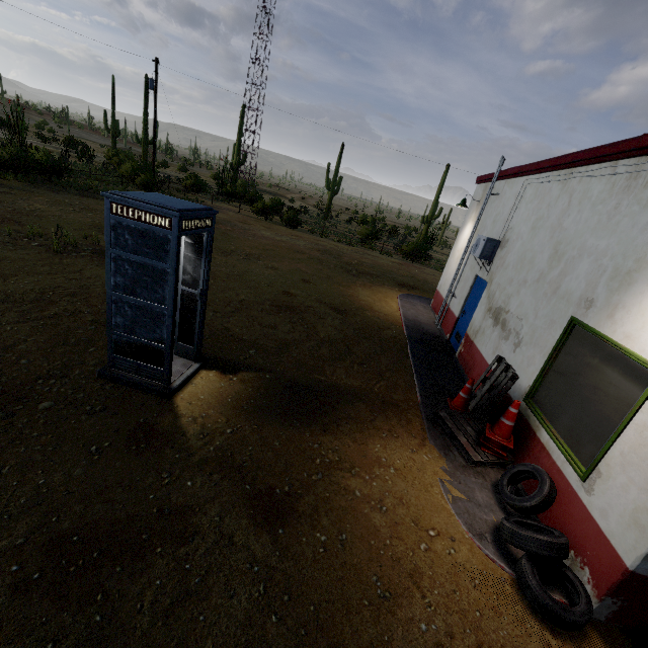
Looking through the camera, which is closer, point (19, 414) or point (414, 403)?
point (19, 414)

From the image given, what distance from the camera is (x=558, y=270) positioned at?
5566 mm

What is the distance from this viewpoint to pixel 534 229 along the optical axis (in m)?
6.79

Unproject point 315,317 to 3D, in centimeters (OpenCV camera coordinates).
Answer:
(-25, -19, 931)

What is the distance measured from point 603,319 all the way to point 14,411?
762 cm

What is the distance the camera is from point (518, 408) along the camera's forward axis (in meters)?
5.09

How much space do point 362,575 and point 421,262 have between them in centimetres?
2516

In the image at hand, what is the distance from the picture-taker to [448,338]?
1023 centimetres

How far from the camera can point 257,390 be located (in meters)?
5.59

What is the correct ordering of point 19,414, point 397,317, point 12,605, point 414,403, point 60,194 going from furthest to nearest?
point 60,194, point 397,317, point 414,403, point 19,414, point 12,605

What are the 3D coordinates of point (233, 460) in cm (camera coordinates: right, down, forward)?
(-115, 174, 413)

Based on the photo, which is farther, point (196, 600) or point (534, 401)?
point (534, 401)

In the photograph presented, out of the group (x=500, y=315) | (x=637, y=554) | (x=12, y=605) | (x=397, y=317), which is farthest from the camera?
(x=397, y=317)

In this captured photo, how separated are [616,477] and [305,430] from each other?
3.75 metres

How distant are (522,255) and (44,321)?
9509 mm

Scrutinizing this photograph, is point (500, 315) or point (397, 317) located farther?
point (397, 317)

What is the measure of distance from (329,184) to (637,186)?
42982 millimetres

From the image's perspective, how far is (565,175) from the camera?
6184mm

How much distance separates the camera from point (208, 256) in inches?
196

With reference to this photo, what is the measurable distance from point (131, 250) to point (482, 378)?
6.60 meters

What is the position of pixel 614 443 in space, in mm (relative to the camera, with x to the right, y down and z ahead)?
(3272, 1353, 3654)

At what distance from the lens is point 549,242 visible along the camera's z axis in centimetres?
609

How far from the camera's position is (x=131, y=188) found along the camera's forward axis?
945 inches
